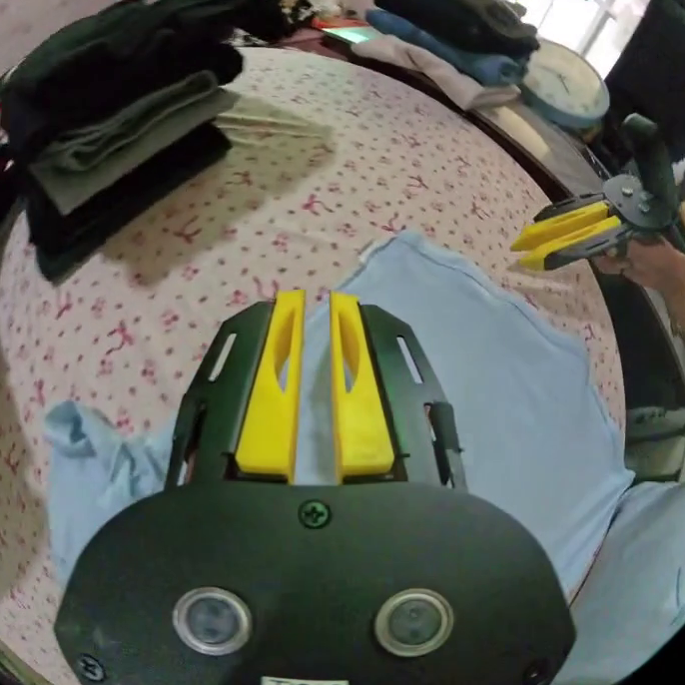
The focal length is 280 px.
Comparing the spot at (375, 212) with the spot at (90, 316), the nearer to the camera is the spot at (90, 316).
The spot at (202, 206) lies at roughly 10.1in from the camera.
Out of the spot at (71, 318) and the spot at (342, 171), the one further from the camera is the spot at (342, 171).
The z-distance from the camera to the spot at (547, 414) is 10.8in.
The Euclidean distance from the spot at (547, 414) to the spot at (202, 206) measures 17.8in.
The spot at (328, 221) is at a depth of 11.1in.
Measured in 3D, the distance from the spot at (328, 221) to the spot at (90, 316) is 10.5in.
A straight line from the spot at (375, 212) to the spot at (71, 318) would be 13.9in long.
